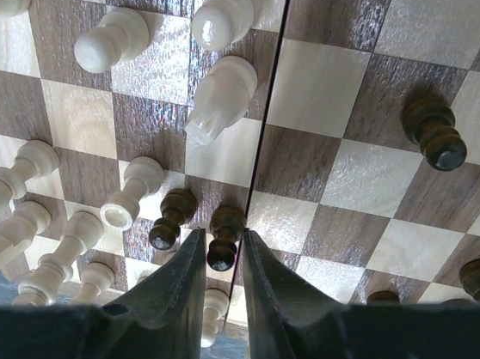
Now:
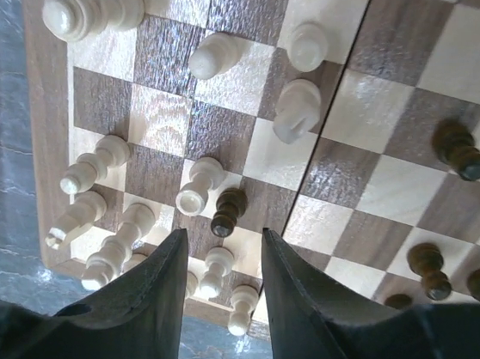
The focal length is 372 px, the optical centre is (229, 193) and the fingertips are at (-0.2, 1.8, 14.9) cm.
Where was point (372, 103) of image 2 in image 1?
[322, 78]
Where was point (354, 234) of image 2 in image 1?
[323, 230]
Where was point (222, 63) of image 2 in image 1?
[121, 48]
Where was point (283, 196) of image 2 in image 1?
[235, 194]
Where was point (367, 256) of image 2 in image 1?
[341, 253]
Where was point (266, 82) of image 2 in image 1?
[190, 62]
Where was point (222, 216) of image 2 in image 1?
[161, 226]
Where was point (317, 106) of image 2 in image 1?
[249, 90]
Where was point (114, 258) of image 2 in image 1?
[49, 282]
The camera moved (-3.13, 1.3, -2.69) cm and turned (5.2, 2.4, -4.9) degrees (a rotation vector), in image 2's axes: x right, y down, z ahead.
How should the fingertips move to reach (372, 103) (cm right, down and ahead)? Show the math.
Match in image 1: (322, 78)
Lens distortion: small
With the camera's turn undone = (322, 78) rotated by (-5.2, -2.4, 4.9) degrees = (311, 122)
Shift in x = 311 - 372 = -61 px
Pixels from centre = 311 - 229 = 82 px
Depth = (focal length · move right - pixels from centre · move ahead) / shift = (372 · (-3.13) - 82 · (-2.69)) / (-61) = (-1164.36 - (-220.58)) / (-61) = -943.78 / (-61) = 15.5 cm
Right of the camera = (x - centre x) · depth / focal length = (372 - 229) · 15.5 / 372 = 6.0 cm
Down from the camera = (y - centre y) · depth / focal length = (103 - 193) · 15.5 / 372 = -3.8 cm
From the fingertips = (right, down, depth) - fingertips = (6.0, -3.8, 15.5) - (-0.2, 1.8, 14.9) = (6.2, -5.6, 0.6) cm
If I closed now, would that point be between the fingertips? no
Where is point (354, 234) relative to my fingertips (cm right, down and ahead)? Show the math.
Match in image 1: (323, 230)
Lens distortion: small
With the camera's turn undone = (323, 230) rotated by (-5.2, -2.4, 4.9) degrees = (303, 271)
Shift in x = 303 - 354 = -51 px
Pixels from centre = 303 - 229 = 74 px
Depth = (focal length · move right - pixels from centre · move ahead) / shift = (372 · (-3.13) - 74 · (-2.69)) / (-51) = (-1164.36 - (-199.06)) / (-51) = -965.3 / (-51) = 18.9 cm
Right of the camera = (x - centre x) · depth / focal length = (354 - 229) · 18.9 / 372 = 6.4 cm
Down from the camera = (y - centre y) · depth / focal length = (234 - 193) · 18.9 / 372 = 2.1 cm
From the fingertips = (right, down, depth) - fingertips = (6.4, 2.1, 18.9) - (-0.2, 1.8, 14.9) = (6.6, 0.3, 4.0) cm
If I closed now, would that point be between the fingertips? no
